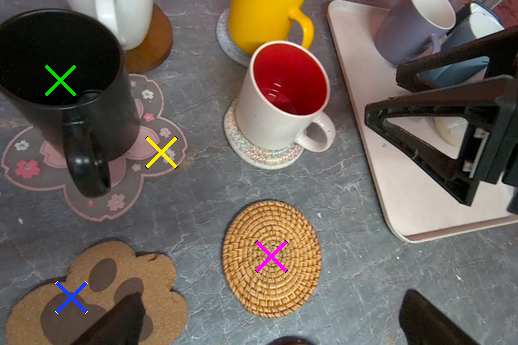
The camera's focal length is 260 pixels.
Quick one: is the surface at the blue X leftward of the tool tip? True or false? true
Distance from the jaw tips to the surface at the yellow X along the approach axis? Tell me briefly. Around 19.0 cm to go.
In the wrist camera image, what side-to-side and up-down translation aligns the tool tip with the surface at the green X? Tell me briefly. Shift 19.1 cm left and 3.9 cm up.
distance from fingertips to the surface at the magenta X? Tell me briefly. Distance is 18.4 cm.
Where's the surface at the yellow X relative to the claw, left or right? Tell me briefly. The surface at the yellow X? left.
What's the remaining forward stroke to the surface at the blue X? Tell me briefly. Roughly 8.2 cm ahead of the tips.
